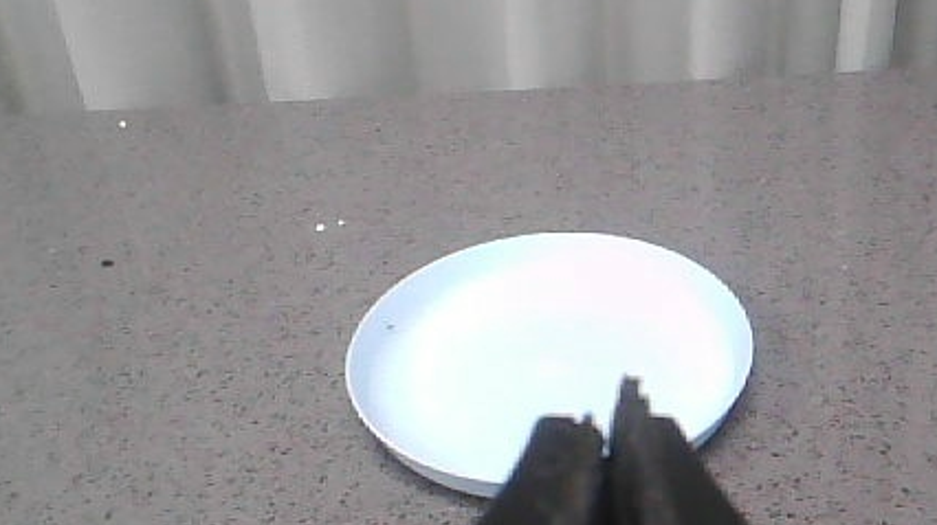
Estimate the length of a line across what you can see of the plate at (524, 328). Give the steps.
True span ≈ 18.2 cm
Edge pixels: (353, 401), (742, 307)
Apparent span = √((742 - 353)² + (401 - 307)²) = 400 px
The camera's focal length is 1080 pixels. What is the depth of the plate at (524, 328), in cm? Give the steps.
Depth = focal length · true span / apparent span = 1080 · 18.2 / 400 = 49.1 cm
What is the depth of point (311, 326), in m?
0.542
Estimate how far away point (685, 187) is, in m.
0.650
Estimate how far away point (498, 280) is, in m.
0.558
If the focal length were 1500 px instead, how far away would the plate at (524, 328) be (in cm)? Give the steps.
Depth = focal length · true span / apparent span = 1500 · 18.2 / 400 = 68.2 cm
